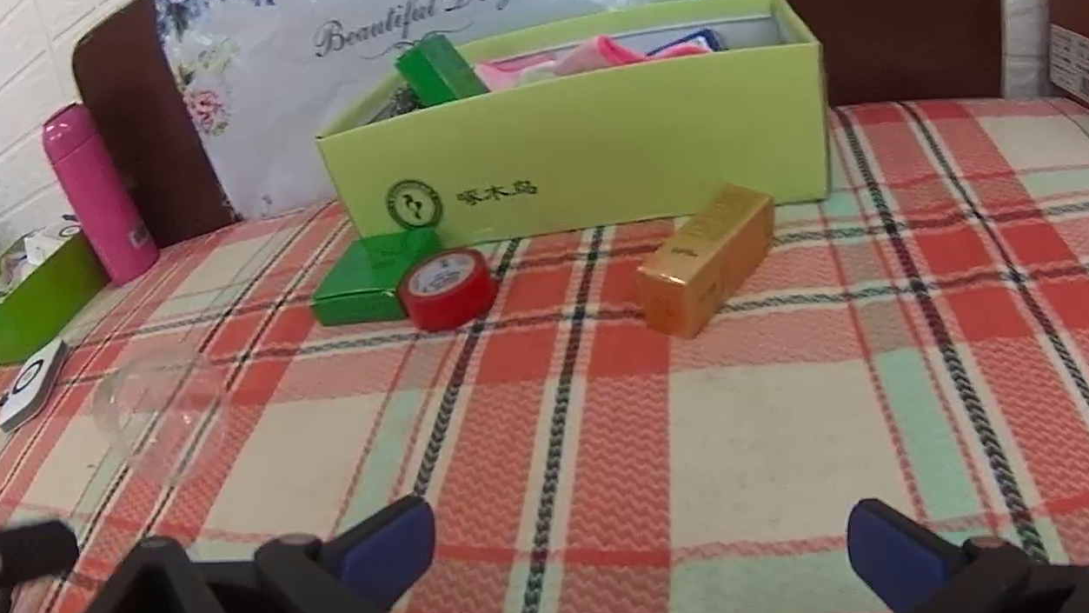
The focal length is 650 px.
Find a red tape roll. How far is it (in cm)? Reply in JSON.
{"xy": [450, 289], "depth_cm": 29.8}
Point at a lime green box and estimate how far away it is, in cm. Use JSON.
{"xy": [643, 140], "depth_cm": 31.4}
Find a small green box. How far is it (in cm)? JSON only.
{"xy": [363, 281], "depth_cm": 32.1}
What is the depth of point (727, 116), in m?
0.302
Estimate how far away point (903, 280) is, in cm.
27.4
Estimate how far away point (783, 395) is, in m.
0.234
